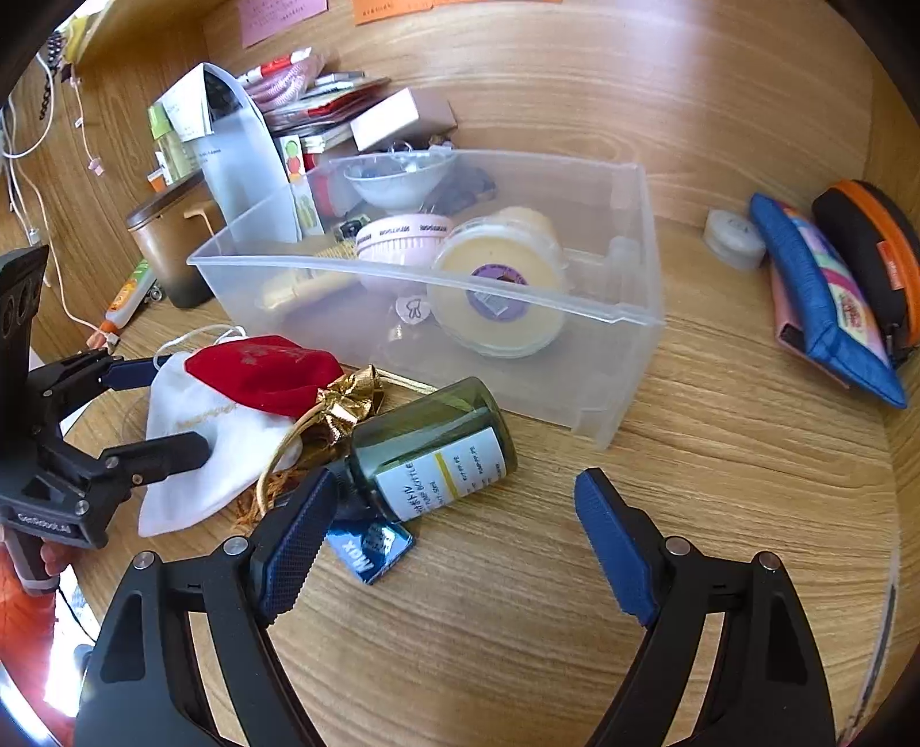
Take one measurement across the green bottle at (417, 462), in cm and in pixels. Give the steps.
Real size ≈ 3.8 cm
Endpoints: (395, 409), (436, 508)
Size in the image = √((436 - 395)² + (508 - 409)²) = 107 px
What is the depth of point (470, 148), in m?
0.304
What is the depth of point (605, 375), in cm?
11.4
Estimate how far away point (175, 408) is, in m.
0.137
